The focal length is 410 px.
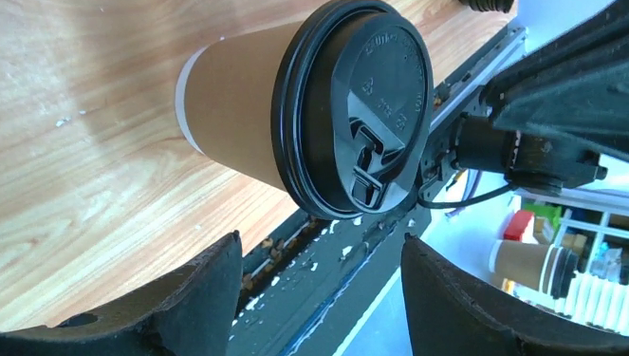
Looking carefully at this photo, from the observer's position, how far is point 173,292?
3.55 inches

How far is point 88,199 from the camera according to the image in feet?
0.591

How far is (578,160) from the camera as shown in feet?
1.267

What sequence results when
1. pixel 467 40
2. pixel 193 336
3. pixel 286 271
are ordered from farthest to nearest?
pixel 467 40
pixel 286 271
pixel 193 336

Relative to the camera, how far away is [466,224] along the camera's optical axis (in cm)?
59.4

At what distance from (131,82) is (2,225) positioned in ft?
0.254

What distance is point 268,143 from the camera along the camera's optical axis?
149 millimetres

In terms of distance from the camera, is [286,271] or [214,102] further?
[286,271]

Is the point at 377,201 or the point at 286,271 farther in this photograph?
the point at 286,271

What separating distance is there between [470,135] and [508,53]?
0.240m

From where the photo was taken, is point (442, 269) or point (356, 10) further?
point (356, 10)

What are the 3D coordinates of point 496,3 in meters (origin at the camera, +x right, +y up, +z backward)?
(0.185, 0.177, -0.417)

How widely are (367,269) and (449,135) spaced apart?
191 mm

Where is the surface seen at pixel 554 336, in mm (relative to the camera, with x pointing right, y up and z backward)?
(38, -25, -63)

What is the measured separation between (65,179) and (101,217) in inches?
0.92

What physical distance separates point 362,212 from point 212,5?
0.439 ft

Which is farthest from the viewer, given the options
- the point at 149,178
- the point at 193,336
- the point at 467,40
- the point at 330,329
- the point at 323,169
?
the point at 467,40

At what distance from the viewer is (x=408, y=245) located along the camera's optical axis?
13.5cm

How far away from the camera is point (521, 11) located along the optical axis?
656mm

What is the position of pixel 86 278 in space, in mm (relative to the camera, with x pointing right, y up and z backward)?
(-103, -46, -185)

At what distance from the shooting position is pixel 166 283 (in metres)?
0.096

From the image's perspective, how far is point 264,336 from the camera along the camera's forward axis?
0.939 ft

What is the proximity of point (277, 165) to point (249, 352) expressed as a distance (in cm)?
18.3
